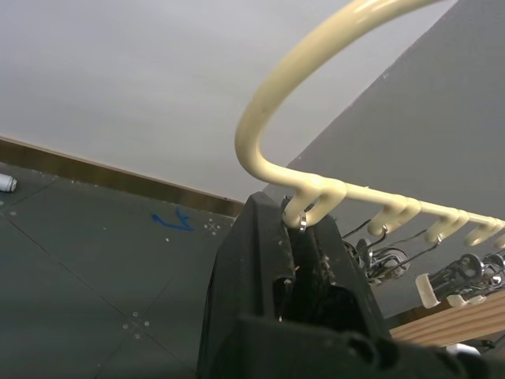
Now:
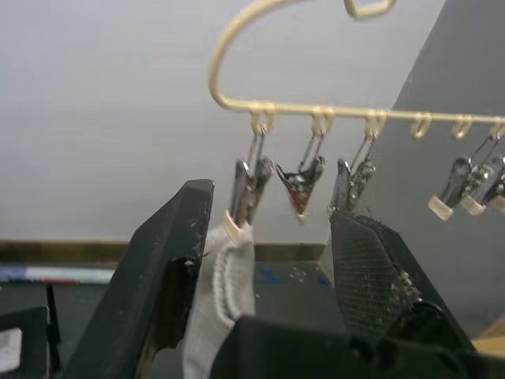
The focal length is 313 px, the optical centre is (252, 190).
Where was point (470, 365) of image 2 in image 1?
on the gripper
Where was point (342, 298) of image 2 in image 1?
on the gripper
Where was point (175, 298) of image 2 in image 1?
on the gripper
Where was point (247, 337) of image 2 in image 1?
on the gripper
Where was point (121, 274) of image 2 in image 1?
on the gripper
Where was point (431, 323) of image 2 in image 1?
on the gripper
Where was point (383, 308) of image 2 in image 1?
on the gripper
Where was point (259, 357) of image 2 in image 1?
on the gripper
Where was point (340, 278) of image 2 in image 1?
on the gripper
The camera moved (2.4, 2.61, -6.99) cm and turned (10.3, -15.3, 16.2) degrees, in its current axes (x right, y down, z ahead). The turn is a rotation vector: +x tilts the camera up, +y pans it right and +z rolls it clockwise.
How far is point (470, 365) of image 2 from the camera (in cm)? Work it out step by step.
Match in image 1: it moves with the camera, so can't triangulate
Depth ~ 5.4 cm
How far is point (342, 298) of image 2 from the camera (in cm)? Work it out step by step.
Match in image 1: it moves with the camera, so can't triangulate
Depth ~ 9.0 cm
